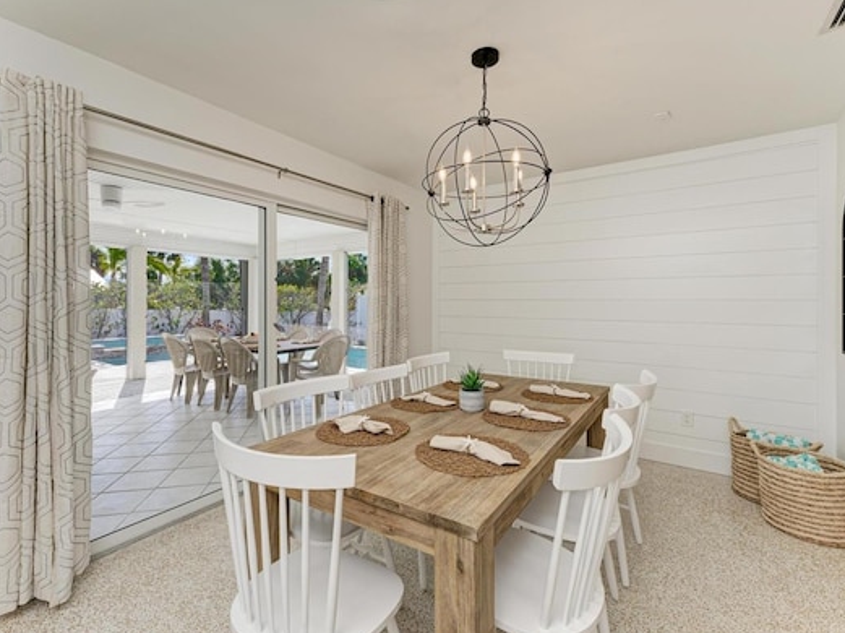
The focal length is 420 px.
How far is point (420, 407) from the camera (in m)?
2.189
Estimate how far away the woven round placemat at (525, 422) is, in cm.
189.2
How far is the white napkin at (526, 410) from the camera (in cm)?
200.6
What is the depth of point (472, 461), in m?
1.440
